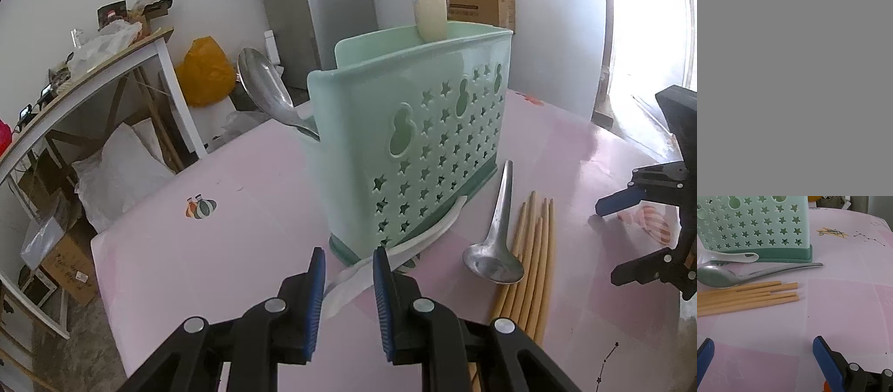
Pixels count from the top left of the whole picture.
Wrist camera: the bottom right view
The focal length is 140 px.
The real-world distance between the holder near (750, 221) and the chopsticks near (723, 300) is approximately 0.110 metres.
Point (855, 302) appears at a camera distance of 0.152 metres.
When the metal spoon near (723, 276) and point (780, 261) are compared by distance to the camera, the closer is the metal spoon near (723, 276).
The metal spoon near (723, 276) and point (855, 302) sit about 0.168 metres from each other.
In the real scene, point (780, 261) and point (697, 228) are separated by 0.147 metres, point to point.
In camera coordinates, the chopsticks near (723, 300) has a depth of 0.154 metres.
